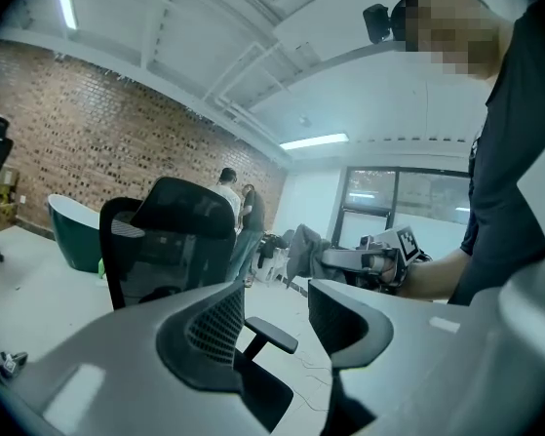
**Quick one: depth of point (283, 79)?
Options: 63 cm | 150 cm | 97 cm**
150 cm

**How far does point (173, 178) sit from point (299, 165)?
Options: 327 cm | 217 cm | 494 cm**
327 cm

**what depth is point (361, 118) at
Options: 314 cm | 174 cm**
174 cm

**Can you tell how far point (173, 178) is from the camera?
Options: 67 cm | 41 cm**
41 cm

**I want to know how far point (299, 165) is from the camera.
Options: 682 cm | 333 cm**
333 cm

